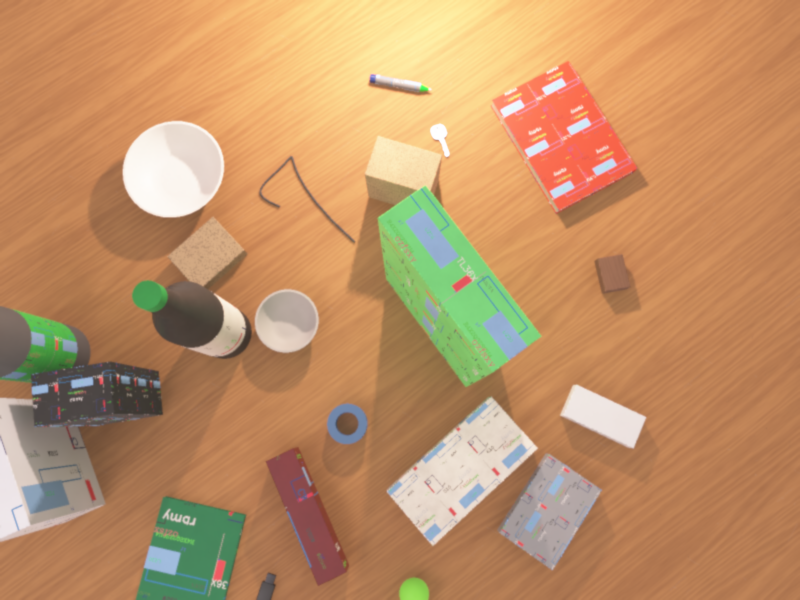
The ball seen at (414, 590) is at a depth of 34.4 in.
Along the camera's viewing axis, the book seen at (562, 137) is 39.4 in out.
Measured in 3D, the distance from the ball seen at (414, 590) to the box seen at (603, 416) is 13.6 in.
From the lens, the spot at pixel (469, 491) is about 35.1 in away.
